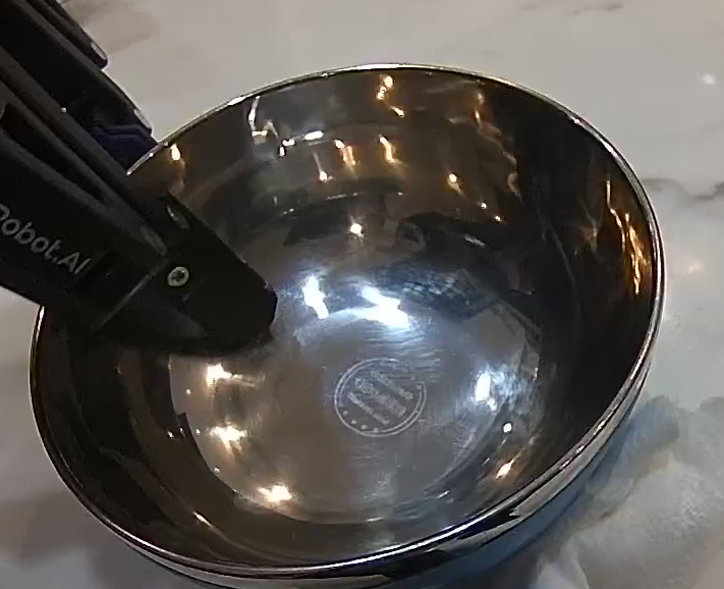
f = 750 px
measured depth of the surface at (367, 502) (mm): 170
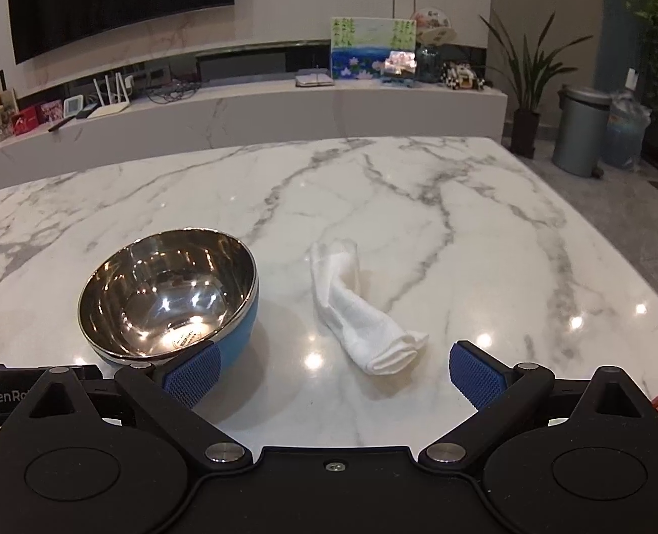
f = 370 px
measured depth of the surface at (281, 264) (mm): 373
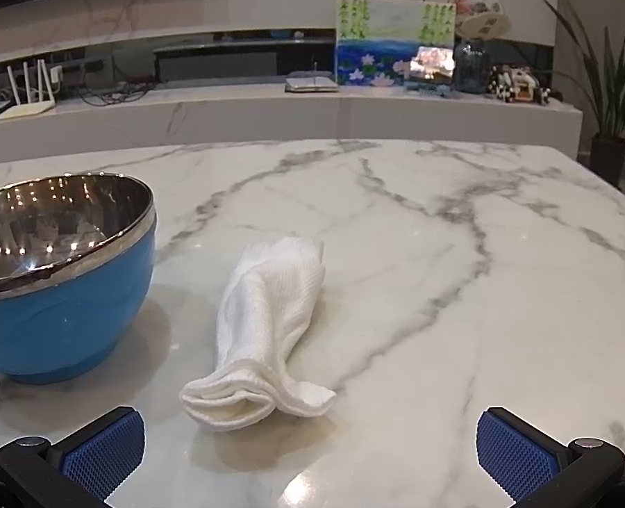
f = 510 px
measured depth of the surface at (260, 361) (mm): 186
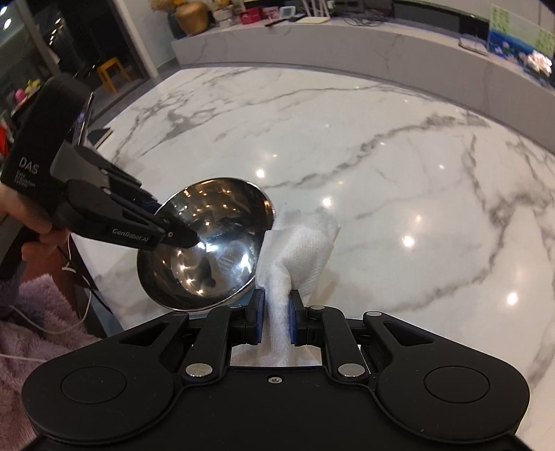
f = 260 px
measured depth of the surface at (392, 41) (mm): 975
